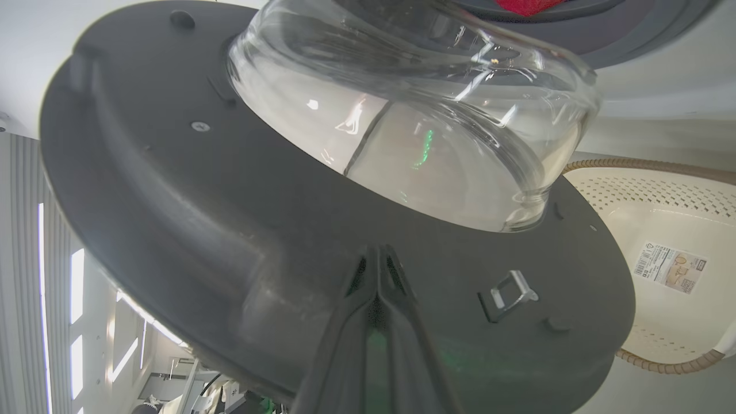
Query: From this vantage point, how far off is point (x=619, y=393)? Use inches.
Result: 16.0 inches
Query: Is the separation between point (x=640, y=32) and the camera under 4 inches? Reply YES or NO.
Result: NO
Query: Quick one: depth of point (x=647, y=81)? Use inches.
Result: 10.8 inches
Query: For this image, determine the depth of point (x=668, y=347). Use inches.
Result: 10.8 inches
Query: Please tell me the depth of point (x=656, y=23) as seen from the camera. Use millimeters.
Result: 200 millimeters
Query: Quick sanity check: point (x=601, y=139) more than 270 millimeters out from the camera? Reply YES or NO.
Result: YES
